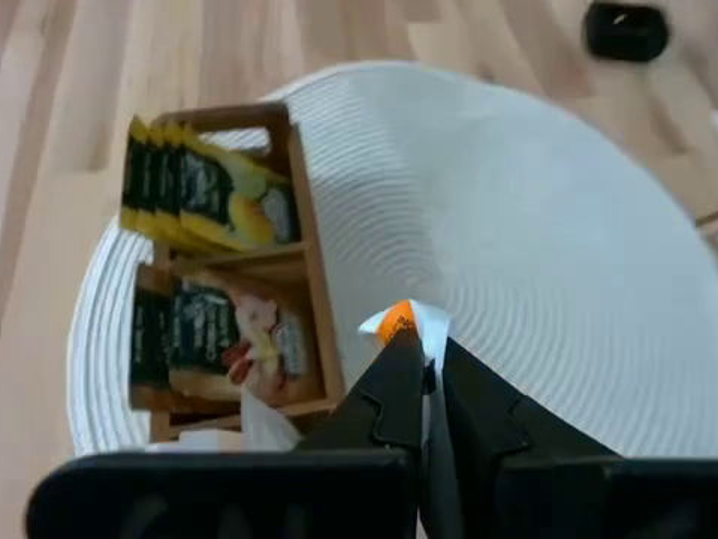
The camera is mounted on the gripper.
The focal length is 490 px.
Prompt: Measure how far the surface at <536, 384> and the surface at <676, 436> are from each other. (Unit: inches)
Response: Looks like 3.0in.

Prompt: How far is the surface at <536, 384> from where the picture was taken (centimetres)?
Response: Roughly 25.4cm from the viewpoint.

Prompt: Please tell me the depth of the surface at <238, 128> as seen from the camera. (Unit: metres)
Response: Estimated at 0.282m.

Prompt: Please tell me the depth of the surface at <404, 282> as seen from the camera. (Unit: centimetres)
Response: It's 28.4cm away.

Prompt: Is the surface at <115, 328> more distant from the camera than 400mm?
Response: No

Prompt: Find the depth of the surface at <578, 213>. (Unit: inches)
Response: About 12.1in.

